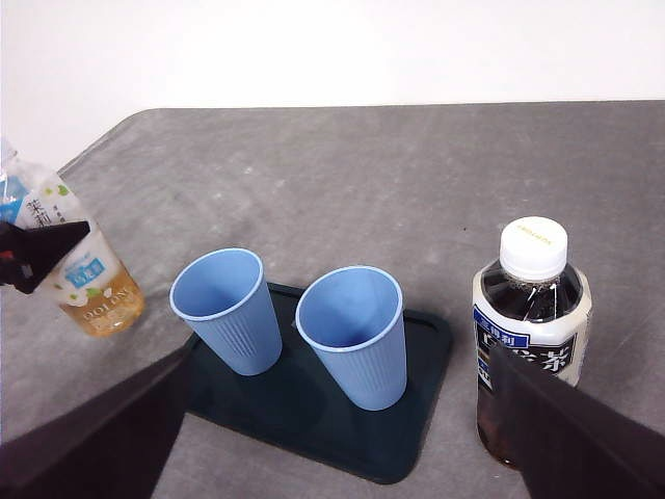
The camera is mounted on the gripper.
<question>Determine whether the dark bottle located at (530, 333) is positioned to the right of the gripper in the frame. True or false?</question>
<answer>true</answer>
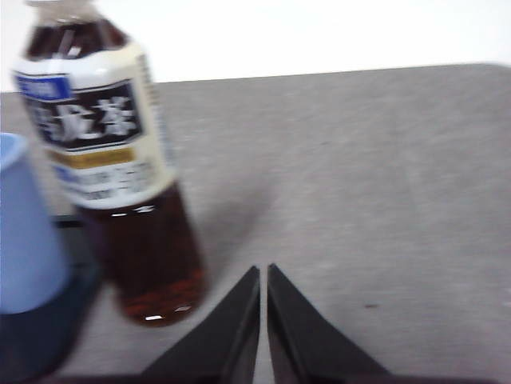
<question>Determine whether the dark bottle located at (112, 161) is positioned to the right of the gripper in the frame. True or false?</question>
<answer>false</answer>
